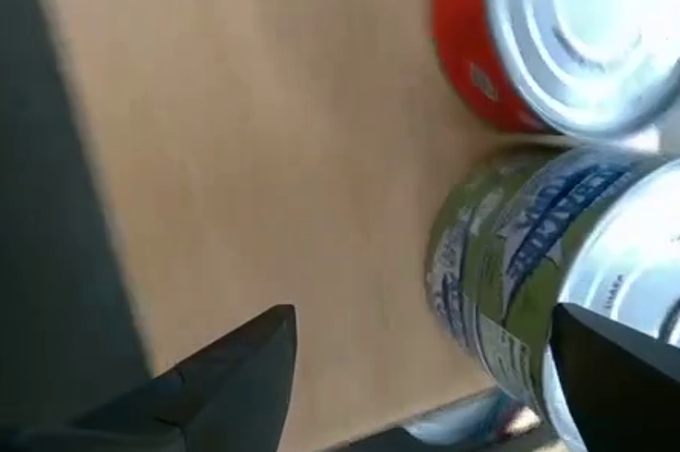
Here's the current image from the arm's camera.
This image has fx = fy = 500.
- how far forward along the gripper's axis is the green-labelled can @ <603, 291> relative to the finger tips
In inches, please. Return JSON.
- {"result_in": 0.5}
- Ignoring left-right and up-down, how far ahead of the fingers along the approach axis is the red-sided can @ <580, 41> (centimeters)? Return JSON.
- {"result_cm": 5.1}
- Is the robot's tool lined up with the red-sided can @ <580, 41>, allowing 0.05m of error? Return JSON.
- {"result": false}
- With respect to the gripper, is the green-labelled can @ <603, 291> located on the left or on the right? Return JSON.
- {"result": "right"}
